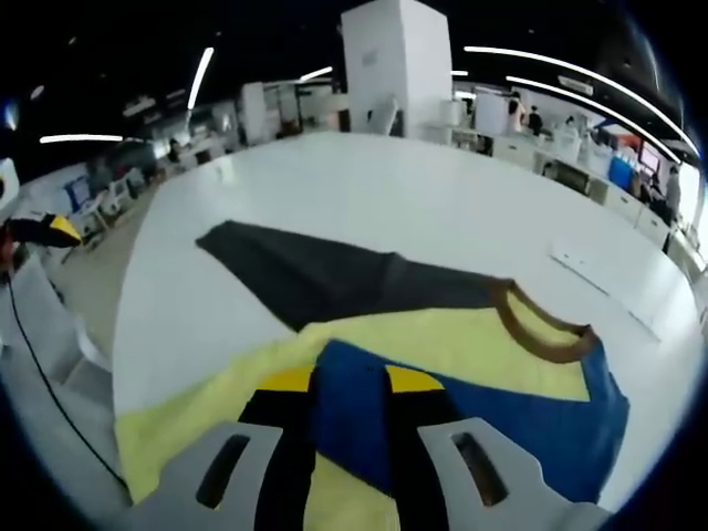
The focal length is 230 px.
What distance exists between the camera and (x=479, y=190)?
0.460m

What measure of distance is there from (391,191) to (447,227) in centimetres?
16.6

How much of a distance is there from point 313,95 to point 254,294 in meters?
7.694

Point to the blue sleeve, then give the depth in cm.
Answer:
[503,426], 11.2 cm

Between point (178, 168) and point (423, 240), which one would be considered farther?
point (178, 168)

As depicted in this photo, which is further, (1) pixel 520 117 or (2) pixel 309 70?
(2) pixel 309 70

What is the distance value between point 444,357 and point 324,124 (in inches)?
306.10

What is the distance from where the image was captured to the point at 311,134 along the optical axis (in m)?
1.511

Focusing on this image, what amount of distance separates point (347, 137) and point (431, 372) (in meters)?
1.273

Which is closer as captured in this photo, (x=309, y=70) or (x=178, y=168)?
(x=178, y=168)

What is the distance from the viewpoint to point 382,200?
1.384 ft

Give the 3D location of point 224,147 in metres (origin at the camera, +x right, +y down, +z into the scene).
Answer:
(-3.333, -3.128, 4.979)

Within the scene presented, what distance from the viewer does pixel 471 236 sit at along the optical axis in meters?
0.312

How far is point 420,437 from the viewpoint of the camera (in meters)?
0.061

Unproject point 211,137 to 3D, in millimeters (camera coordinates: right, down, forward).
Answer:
(-3490, -3238, 4515)

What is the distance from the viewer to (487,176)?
54.8 centimetres

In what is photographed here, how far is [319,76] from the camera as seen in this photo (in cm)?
540.7

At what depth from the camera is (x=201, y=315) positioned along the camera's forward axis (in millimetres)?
224
